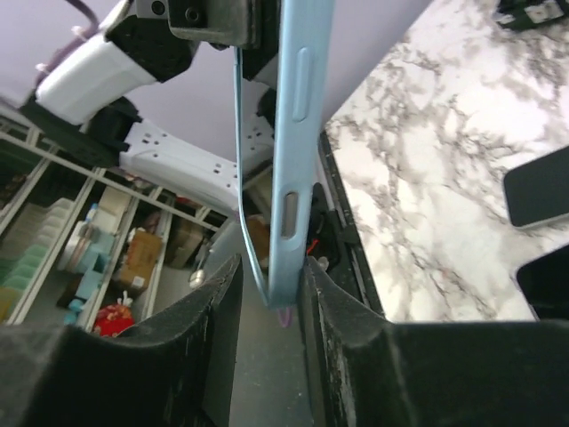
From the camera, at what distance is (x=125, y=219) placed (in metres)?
2.544

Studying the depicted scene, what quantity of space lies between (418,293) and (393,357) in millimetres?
402

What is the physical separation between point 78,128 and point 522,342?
49.5 cm

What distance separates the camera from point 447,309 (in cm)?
36.4

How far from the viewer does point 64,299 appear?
2199 millimetres

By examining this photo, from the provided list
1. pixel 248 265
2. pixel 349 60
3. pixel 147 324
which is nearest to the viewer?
pixel 147 324

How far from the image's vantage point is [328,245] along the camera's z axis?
57.1 centimetres

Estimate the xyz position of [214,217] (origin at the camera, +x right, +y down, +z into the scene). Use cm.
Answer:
(-59.8, 1.7, 289.5)

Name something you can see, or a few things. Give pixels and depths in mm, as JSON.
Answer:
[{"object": "case", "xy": [284, 178], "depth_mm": 104}]

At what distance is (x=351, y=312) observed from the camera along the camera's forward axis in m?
0.085

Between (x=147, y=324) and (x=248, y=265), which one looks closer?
(x=147, y=324)

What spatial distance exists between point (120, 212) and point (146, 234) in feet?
0.896

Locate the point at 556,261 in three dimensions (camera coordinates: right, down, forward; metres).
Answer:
(0.229, 0.040, 0.294)

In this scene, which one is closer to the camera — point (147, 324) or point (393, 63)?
point (147, 324)

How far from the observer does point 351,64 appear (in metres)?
0.711

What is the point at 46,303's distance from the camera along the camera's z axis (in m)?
2.168

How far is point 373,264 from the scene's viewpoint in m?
0.479

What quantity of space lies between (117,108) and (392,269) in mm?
418
